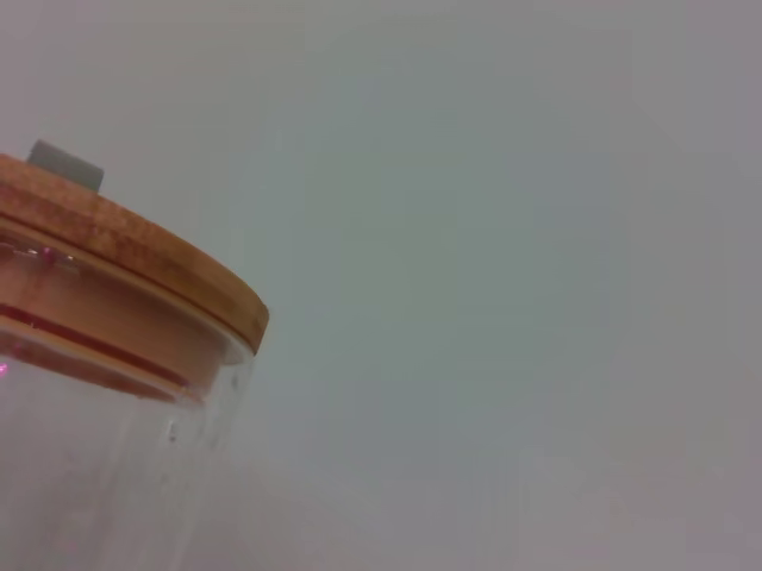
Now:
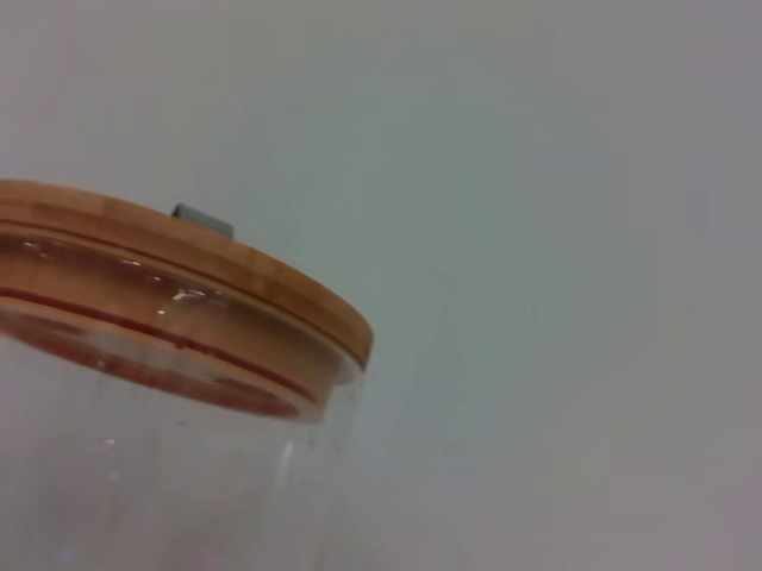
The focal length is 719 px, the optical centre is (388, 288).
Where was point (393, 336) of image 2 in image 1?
[312, 311]
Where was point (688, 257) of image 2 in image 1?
[637, 239]
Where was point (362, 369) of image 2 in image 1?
[253, 351]
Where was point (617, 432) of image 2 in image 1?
[549, 426]
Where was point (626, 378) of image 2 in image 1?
[563, 368]
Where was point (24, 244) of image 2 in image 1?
out of view
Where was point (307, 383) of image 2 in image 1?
[176, 366]
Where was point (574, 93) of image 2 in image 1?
[526, 53]
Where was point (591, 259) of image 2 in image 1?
[533, 236]
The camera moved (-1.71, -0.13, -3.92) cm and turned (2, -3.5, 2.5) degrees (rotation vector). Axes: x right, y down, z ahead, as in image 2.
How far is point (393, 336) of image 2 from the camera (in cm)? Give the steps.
Same point in image 1: (312, 311)
Lens distortion: small
Without the rotation = (312, 311) rotated by (-2, 3.5, -2.5) degrees = (358, 338)
Shift in x = 358 − 393 = -35 px
Pixels from centre = 358 − 388 = -30 px
Depth = (focal length × move right − pixels from centre × move ahead) / shift = (719 × (-1.71) − (-30) × (-3.92)) / (-35) = (-1229.49 − 117.6) / (-35) = -1347.09 / (-35) = 38.5 cm
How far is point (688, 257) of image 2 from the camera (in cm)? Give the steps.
Same point in image 1: (637, 239)
Lens distortion: small
Without the rotation = (637, 239) rotated by (-2, 3.5, -2.5) degrees = (685, 251)
Shift in y = 251 − 257 = -6 px, too small to triangulate
Depth by eye ≈ 37.9 cm
